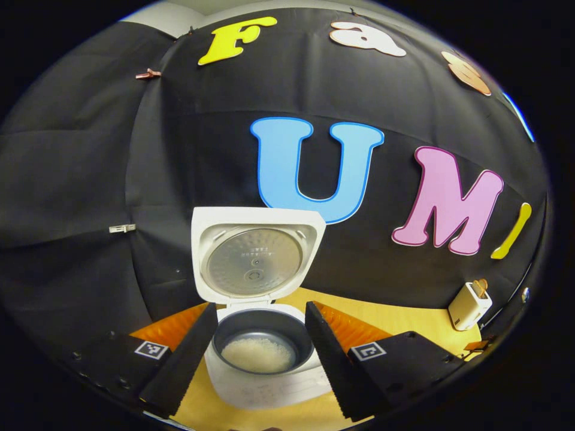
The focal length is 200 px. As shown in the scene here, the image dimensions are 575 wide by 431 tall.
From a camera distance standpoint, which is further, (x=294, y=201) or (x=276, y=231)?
(x=294, y=201)

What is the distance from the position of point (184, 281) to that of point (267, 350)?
531mm

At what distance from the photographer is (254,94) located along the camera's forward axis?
1.390 feet

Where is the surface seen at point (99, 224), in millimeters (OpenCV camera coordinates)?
(-610, 26, 400)

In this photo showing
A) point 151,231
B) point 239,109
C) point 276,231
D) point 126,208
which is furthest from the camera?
point 151,231

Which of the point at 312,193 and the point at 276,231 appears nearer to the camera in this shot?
the point at 276,231

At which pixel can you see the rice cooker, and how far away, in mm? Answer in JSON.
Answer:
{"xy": [263, 359], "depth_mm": 314}

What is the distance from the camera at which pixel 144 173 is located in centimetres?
52.7

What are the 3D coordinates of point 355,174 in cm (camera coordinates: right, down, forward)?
(16.8, -11.3, 44.0)

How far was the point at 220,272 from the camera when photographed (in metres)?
0.312

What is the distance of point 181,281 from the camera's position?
67.9cm

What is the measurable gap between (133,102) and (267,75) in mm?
507

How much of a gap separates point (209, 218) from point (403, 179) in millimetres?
438

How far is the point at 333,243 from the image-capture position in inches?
21.36

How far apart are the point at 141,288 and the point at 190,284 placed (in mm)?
225

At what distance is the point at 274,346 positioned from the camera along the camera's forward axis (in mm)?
355

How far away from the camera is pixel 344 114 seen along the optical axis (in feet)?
1.280

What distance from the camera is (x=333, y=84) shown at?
36.4cm
